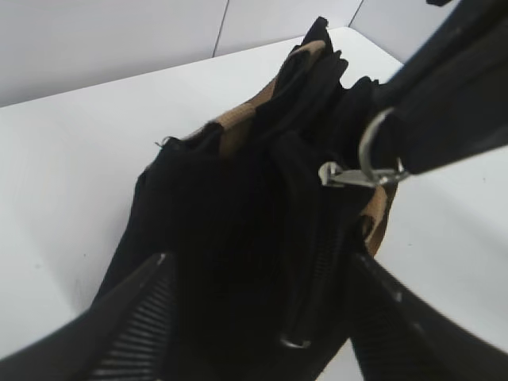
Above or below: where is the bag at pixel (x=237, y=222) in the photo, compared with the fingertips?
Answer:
above
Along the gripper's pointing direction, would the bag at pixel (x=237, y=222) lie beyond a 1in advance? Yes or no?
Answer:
yes
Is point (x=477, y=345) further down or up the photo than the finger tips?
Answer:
down
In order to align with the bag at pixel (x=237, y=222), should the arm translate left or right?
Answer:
left
